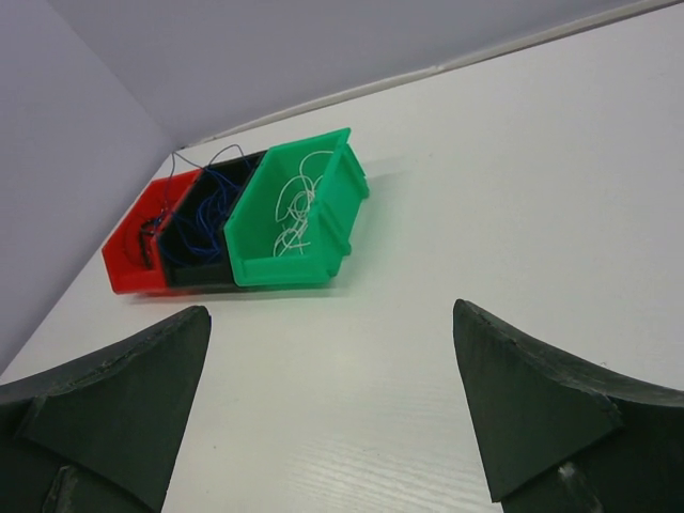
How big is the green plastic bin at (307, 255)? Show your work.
Actual size ~ 16.4 cm
Edges: (225, 228), (363, 199)
Apparent size = sqrt((363 - 225)**2 + (228 - 199)**2) = 141 px
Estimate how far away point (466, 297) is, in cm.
36.3
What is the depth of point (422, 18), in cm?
61.8
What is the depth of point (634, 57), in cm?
45.9
